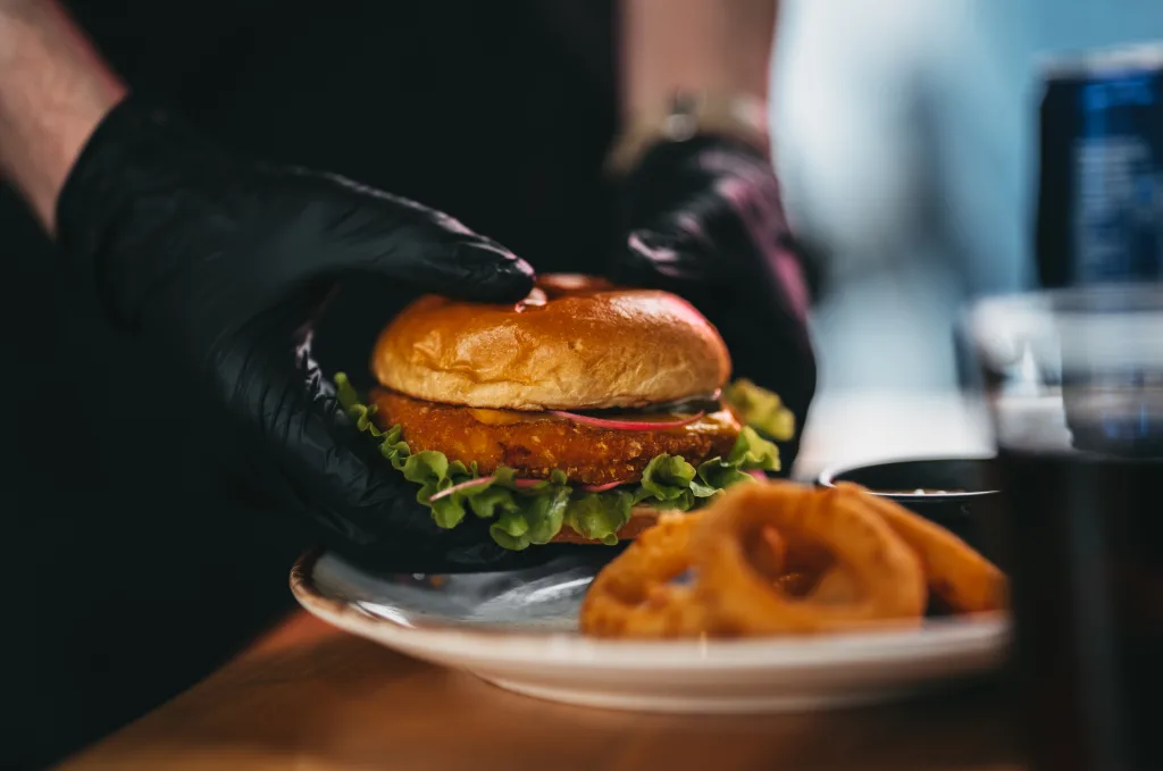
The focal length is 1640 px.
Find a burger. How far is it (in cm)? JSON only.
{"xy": [563, 411], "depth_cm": 56.3}
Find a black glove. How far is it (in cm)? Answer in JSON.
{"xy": [264, 304], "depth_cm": 56.8}
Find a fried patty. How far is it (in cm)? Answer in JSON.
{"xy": [549, 441], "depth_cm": 55.7}
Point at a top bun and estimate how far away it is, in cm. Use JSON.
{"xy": [552, 348], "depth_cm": 55.3}
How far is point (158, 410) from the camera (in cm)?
67.9
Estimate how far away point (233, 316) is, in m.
0.57
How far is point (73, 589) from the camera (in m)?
0.65
